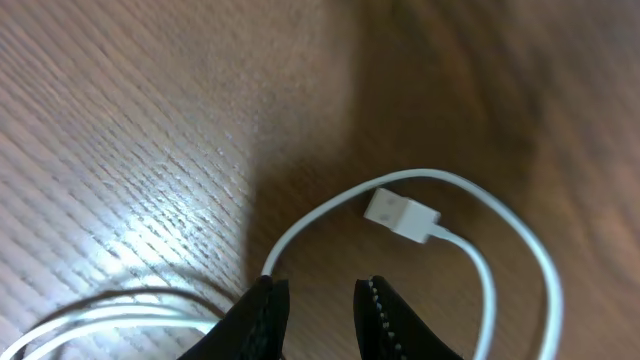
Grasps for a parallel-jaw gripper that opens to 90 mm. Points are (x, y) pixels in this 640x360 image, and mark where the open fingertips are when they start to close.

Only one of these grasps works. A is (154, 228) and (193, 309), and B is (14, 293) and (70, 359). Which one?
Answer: B

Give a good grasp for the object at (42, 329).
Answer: [[25, 293], [73, 351]]

